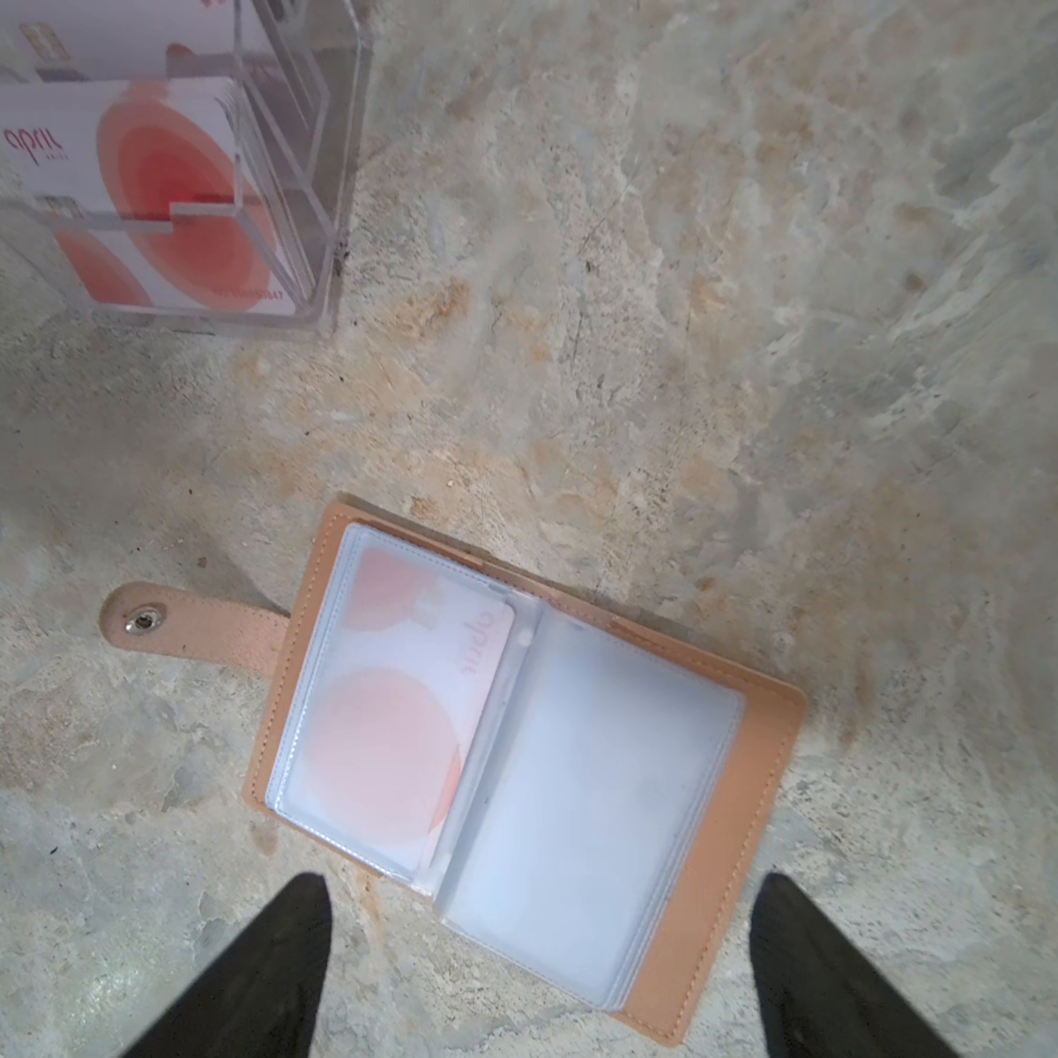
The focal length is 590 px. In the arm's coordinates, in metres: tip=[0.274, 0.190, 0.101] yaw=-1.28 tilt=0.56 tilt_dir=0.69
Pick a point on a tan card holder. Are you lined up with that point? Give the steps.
Tan card holder: pixel (538, 765)
Where the gripper would land: (602, 762)
Error right in the image ≈ -0.020 m
Error up in the image ≈ -0.003 m
Image right, in the arm's axes = (cos(yaw), sin(yaw)) = (cos(-1.28), sin(-1.28)) = (0.287, -0.958)
Image up, in the arm's axes = (-sin(yaw), cos(yaw)) = (0.958, 0.287)
Move = error right × image right + error up × image up = -0.020 × (0.287, -0.958) + (-0.003) × (0.958, 0.287) = (-0.009, 0.018) m
Goal = tip + move = (0.274, 0.190) + (-0.009, 0.018) = (0.265, 0.208) m
Distance to move = √((-0.009)² + 0.018²) = 0.02012 m
Lined up (within 0.02 m)? 0.02012 ≥ 0.02, so no
